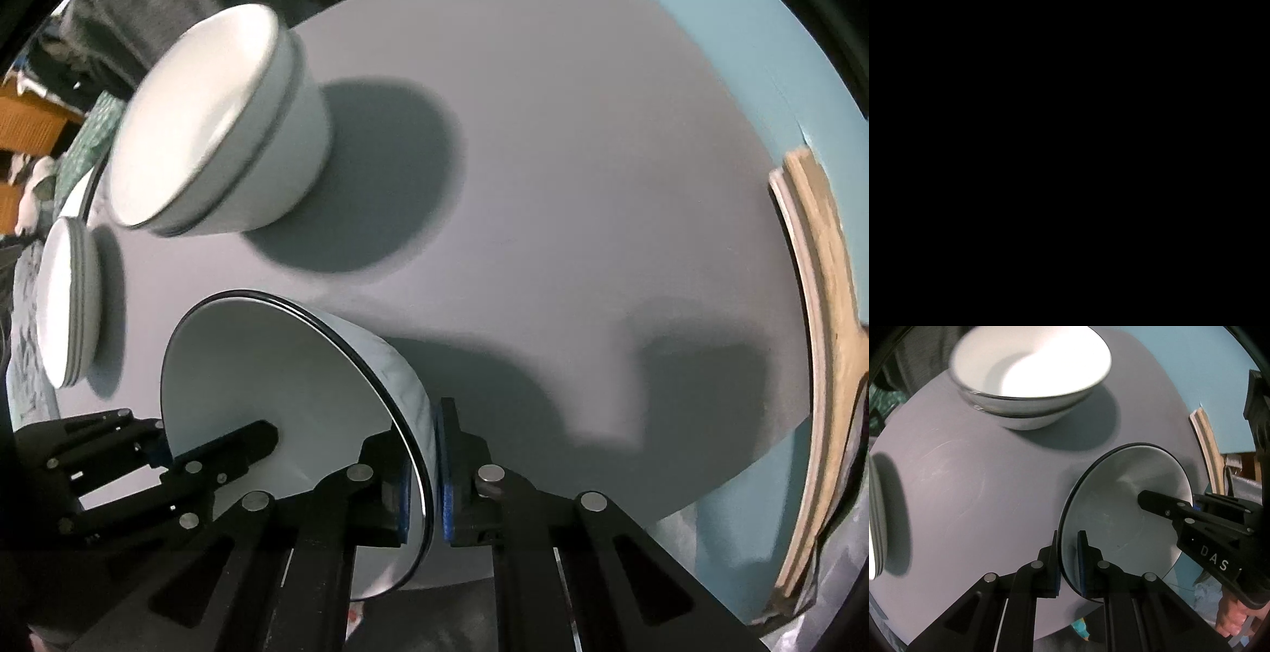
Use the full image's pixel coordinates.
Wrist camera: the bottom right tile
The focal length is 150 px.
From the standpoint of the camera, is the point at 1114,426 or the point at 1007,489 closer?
the point at 1007,489

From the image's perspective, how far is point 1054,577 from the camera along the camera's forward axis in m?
0.07

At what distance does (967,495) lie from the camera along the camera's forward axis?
120 millimetres

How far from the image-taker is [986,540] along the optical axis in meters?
0.12

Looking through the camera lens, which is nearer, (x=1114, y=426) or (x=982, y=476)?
(x=982, y=476)

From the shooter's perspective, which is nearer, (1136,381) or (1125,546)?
(1125,546)

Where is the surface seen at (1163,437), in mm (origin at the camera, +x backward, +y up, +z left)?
(-180, 82, -133)

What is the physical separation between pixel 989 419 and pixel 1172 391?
308 mm

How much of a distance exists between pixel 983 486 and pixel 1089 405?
136 mm

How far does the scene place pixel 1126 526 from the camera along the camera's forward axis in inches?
5.73

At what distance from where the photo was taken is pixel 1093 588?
0.210 feet

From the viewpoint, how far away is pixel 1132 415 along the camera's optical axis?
16.5cm

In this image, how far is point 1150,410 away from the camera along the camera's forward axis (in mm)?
174

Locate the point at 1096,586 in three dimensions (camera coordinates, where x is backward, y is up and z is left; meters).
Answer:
(-0.065, -0.044, -0.013)

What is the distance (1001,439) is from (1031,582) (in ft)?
0.40

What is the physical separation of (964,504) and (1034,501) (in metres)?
0.07

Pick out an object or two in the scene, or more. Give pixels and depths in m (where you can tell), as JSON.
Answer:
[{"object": "grey round table", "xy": [974, 489], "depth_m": 0.121}, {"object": "teal wall", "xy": [1182, 363]}]

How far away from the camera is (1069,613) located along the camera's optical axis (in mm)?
151
